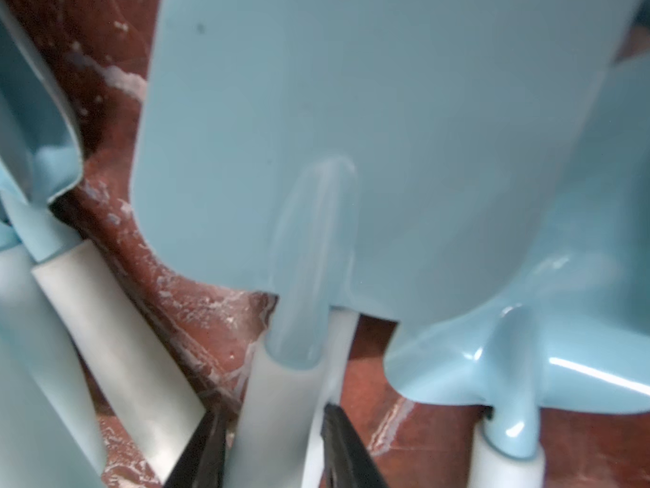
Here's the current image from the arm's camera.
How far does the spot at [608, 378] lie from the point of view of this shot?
around 3.8in

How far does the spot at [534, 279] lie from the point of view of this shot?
around 3.4in

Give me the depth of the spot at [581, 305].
around 3.4in

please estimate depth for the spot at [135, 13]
around 2.6in

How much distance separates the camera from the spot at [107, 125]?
around 3.0in

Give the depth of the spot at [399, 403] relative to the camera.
around 4.7in

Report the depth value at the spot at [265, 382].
around 3.0in

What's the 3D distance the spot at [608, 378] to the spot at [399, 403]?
around 2.2in

